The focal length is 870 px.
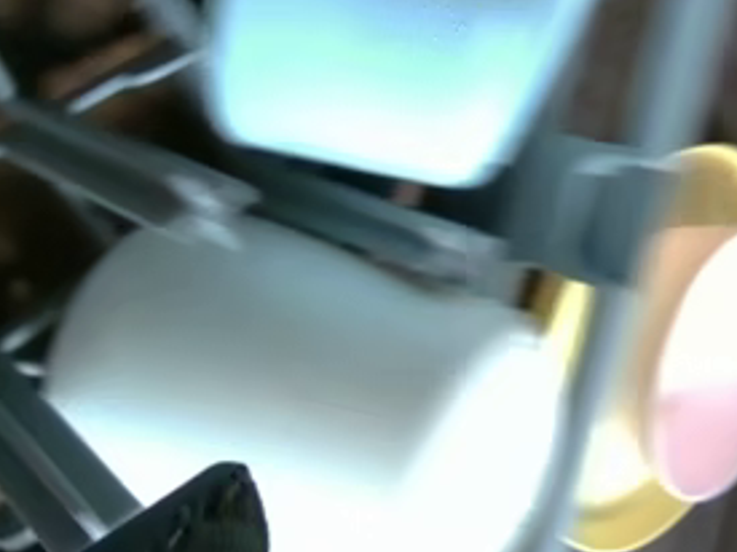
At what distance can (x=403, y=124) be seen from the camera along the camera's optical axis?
157 millimetres

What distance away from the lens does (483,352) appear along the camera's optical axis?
0.575ft

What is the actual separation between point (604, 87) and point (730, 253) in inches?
6.27

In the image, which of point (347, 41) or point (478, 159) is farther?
point (478, 159)

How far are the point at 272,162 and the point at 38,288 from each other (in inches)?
2.31

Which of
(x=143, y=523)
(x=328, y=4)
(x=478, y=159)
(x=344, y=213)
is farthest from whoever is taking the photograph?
(x=344, y=213)

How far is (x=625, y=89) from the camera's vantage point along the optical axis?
0.214 m

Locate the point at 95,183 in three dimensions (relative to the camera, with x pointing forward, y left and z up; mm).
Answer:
(161, 45, 16)

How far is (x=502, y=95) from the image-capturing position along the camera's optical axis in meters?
0.153

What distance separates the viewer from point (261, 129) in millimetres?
164

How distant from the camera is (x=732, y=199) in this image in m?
0.383

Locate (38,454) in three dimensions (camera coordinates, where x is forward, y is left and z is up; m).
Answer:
(0.170, 0.056, -0.030)

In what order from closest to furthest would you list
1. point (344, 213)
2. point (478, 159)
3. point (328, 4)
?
point (328, 4)
point (478, 159)
point (344, 213)

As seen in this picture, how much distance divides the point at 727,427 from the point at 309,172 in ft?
0.872

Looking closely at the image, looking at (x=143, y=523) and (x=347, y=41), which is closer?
(x=143, y=523)

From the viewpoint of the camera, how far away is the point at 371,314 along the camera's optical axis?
0.593 ft

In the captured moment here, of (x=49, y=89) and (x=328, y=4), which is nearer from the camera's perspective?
(x=328, y=4)

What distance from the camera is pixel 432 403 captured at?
0.168 meters

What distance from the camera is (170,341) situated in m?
0.182

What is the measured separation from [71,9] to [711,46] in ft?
0.482

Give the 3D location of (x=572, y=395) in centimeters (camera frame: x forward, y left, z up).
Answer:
(20.7, -4.9, -2.9)

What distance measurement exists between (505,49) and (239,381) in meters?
0.080

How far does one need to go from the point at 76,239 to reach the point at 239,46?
90 millimetres
